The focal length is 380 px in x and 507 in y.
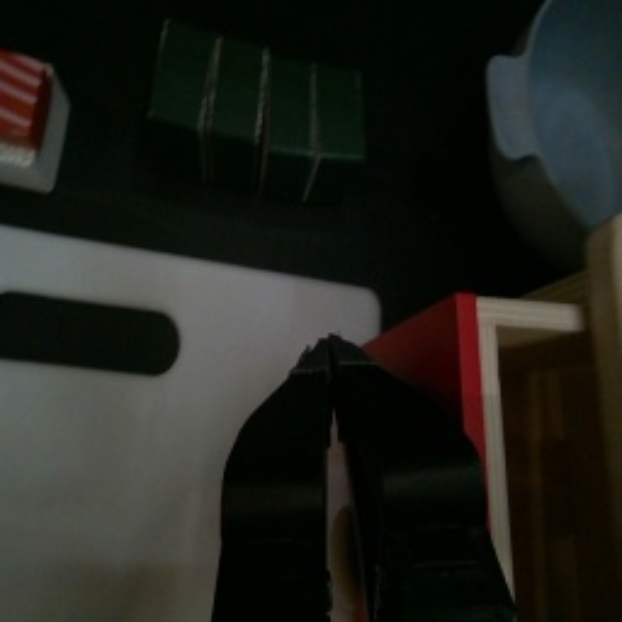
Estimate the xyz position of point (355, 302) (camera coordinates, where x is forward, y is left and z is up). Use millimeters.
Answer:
(231, -29, 4)

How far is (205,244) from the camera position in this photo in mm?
221

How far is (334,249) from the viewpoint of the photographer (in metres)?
0.238

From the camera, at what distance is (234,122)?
199 millimetres

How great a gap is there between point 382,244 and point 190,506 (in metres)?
0.161

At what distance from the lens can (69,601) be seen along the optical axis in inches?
6.73

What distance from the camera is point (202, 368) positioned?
203mm

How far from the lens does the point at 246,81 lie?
0.675ft

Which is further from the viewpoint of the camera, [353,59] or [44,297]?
[353,59]

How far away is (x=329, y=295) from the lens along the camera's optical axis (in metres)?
0.228

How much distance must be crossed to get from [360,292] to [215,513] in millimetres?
124

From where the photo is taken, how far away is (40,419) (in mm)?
182

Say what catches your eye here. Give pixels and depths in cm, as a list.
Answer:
- dark green sushi roll (253, 103): 20.4 cm
- red-and-white toy (20, 110): 18.2 cm

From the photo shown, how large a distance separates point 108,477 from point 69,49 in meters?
0.189

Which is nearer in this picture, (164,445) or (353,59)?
(164,445)

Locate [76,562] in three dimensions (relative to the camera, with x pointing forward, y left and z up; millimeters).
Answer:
(175, 108, -87)

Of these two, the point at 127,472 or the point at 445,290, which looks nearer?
the point at 127,472

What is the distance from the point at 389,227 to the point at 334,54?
0.102 meters
